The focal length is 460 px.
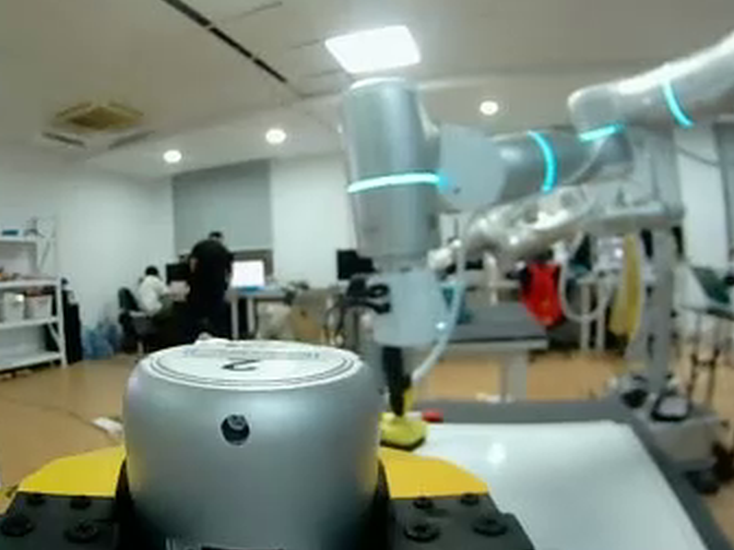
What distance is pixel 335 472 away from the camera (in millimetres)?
81

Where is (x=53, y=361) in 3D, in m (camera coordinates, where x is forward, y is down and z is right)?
(4.224, 1.024, -3.411)

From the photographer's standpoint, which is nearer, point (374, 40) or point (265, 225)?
point (374, 40)

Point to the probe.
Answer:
(252, 446)

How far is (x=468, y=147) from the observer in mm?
533

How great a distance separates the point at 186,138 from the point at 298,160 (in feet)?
4.689

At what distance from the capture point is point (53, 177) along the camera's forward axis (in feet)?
14.521

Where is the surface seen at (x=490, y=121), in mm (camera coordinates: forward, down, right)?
(4789, -1643, 1415)

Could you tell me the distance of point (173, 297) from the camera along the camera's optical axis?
17.979 feet

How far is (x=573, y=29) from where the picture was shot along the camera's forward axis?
2887 mm

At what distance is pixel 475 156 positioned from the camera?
0.538 m

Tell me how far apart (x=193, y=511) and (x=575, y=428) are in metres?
0.718

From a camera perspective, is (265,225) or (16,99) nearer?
(16,99)

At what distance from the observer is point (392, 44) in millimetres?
3144

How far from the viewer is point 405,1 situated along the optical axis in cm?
256.3

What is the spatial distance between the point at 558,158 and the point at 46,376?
4.650 meters

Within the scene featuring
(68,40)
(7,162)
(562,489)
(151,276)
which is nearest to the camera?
(562,489)

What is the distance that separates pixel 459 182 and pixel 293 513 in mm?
497
